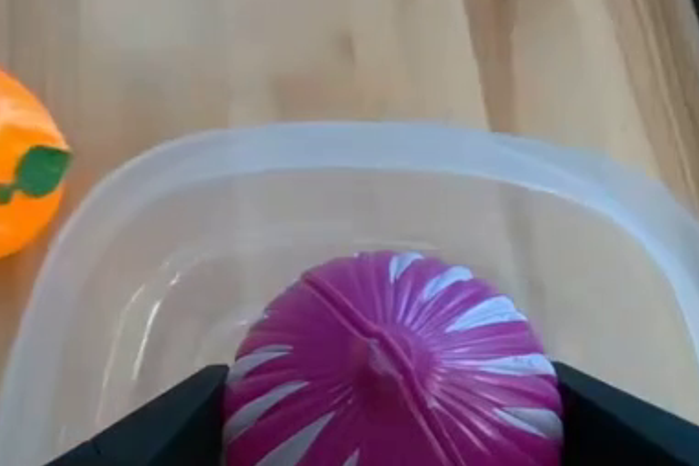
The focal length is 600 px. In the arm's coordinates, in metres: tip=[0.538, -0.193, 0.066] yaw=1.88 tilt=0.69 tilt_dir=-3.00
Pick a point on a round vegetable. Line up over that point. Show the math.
Round vegetable: pixel (391, 422)
Spot straight below the gripper: (395, 393)
Gap right in the picture ≈ -0.007 m
Gap up in the picture ≈ -0.008 m
Picture right, in the arm's axes = (cos(yaw), sin(yaw)) = (cos(1.88), sin(1.88)) = (-0.304, 0.953)
Picture up, in the arm's axes = (-sin(yaw), cos(yaw)) = (-0.953, -0.304)
Move = gap right · picture right + gap up · picture up = -0.007 · (-0.304, 0.953) + (-0.008) · (-0.953, -0.304) = (0.010, -0.004) m
Target = tip + move = (0.538, -0.193) + (0.010, -0.004) = (0.548, -0.197) m
Length of the move = √(0.010² + (-0.004)²) = 0.011 m
Lined up to begin with (within 0.02 m)? 0.011 < 0.02, so yes
